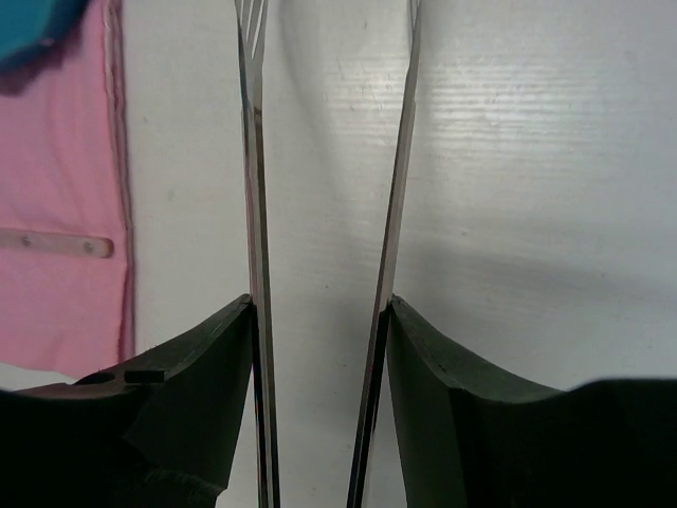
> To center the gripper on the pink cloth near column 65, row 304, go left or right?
I'd say left.
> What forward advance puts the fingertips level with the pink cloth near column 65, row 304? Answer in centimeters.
Looks like 6.3 cm.
